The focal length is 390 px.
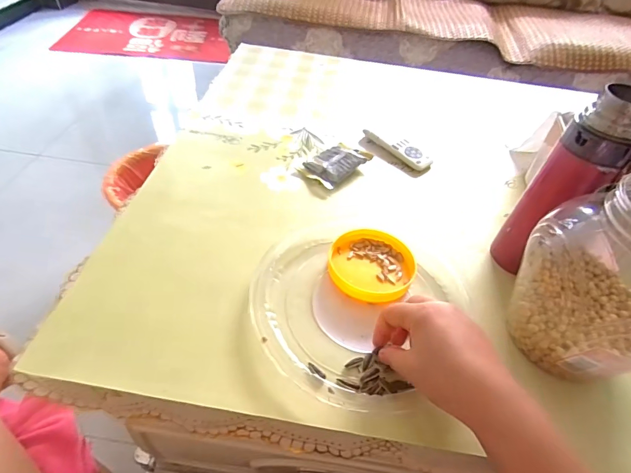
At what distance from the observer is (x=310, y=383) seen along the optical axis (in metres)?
0.356

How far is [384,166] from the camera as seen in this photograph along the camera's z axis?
0.597m

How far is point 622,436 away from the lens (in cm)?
36.0

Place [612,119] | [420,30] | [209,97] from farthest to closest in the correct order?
1. [420,30]
2. [209,97]
3. [612,119]

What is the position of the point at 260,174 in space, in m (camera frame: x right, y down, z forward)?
(-0.080, -0.089, 0.560)

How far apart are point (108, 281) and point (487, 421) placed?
36.5 cm

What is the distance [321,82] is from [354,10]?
619 mm

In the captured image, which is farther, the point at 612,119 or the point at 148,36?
the point at 148,36

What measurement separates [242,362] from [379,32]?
116.6 cm

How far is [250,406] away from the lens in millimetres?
344

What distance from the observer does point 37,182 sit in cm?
131.3

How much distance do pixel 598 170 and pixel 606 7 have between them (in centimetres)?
169.4

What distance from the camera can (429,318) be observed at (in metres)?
0.312

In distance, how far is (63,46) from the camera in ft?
7.005

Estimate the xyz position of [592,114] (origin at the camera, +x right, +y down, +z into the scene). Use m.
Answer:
(0.251, -0.111, 0.353)

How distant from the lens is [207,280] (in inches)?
16.77

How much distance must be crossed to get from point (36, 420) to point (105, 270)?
260mm

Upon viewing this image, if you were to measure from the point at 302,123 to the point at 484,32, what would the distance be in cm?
87.2

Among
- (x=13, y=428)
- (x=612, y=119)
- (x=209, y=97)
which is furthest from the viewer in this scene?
(x=209, y=97)

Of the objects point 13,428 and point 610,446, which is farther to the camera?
point 13,428

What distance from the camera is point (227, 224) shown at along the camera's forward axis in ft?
1.647

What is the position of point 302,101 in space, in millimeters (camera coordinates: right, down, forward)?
(-25, -252, 725)

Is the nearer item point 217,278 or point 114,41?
point 217,278
